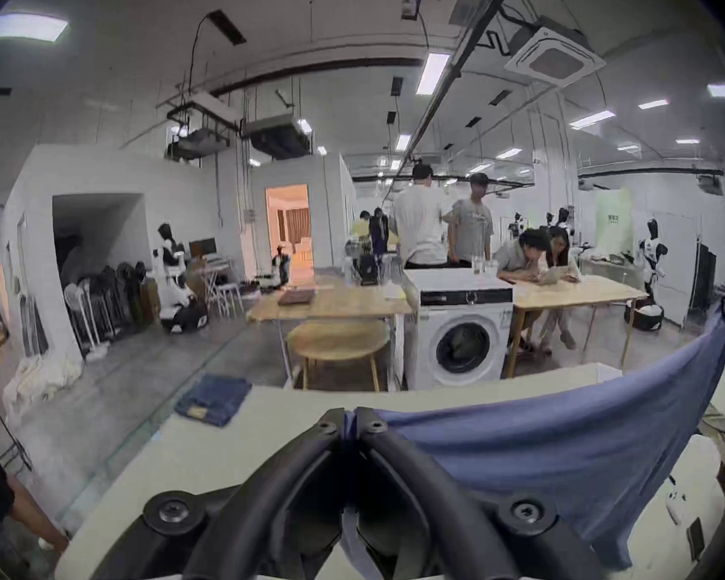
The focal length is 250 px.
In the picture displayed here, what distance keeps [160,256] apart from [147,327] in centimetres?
147.5

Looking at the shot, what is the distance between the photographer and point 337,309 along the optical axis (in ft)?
4.618

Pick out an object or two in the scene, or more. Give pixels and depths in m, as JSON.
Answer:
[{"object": "white front-loading washing machine", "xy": [461, 326], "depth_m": 1.328}, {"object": "round wooden table", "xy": [335, 343], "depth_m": 1.634}]

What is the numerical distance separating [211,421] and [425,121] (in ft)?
20.872

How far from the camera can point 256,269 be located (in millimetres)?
5946

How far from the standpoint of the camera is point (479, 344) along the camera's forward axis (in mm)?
1378

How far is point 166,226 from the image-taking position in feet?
8.594

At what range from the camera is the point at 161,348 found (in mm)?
2394

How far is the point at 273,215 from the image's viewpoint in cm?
604.0

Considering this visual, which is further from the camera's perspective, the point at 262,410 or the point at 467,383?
the point at 467,383

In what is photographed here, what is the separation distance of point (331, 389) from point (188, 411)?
123.2 centimetres

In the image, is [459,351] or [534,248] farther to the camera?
[534,248]

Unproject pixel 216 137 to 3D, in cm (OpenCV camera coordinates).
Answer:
(-301.3, -330.4, 402.5)

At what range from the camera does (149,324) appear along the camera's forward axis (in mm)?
3178

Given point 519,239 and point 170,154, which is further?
point 170,154

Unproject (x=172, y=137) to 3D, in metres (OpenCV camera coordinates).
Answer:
(-4.005, -3.389, 3.624)

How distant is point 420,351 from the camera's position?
1361mm

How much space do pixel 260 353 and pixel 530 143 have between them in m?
7.874
